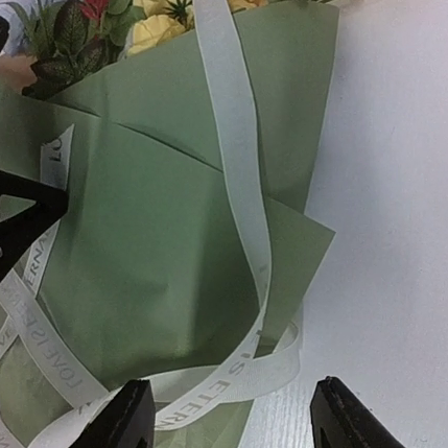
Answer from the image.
[request] If you push the creased olive-green paper seen at column 156, row 226 toward the centre of the photo, on which side of it are you, left or right?
a: right
b: left
[reply] b
[request] If a crop mistakenly cut the part of the creased olive-green paper seen at column 156, row 226 out of the photo, which half was kept, right or left?
a: left
b: right
[reply] b
